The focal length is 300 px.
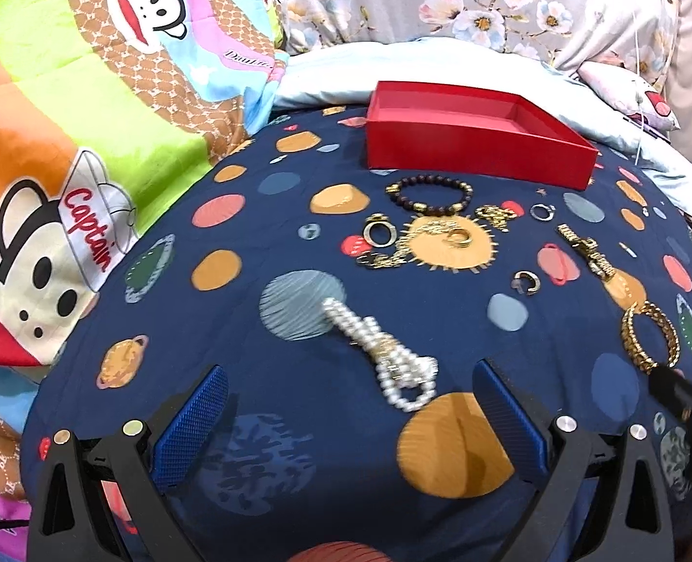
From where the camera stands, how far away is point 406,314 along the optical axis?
6.17 inches

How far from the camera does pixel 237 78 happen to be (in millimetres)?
401

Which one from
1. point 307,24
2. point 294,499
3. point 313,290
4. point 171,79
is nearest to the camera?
point 294,499

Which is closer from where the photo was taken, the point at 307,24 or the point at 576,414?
the point at 576,414

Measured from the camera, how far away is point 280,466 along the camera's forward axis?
10.5cm

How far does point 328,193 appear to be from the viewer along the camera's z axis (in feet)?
0.799

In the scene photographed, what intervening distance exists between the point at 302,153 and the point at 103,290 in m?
0.248

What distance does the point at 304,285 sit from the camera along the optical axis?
0.574 ft

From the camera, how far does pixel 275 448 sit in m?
0.112

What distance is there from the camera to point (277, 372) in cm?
13.9

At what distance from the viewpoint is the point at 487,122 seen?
37.2 centimetres

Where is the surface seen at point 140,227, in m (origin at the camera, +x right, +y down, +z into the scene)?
(-0.207, -0.053, 0.245)

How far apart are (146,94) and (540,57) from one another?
1366 millimetres

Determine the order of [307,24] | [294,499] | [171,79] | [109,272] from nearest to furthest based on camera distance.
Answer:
[294,499] → [109,272] → [171,79] → [307,24]

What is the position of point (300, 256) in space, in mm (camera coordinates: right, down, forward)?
(-30, -16, 193)

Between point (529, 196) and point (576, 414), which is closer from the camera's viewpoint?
point (576, 414)

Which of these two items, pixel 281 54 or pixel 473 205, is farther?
pixel 281 54

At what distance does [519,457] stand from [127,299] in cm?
24.2

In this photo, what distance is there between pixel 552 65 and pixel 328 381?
4.678 feet

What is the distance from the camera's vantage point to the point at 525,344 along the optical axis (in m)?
0.136

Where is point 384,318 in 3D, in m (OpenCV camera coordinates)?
(0.020, 0.020, 0.156)

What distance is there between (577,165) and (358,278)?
0.254 m

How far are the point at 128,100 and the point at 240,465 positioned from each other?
37.9 cm
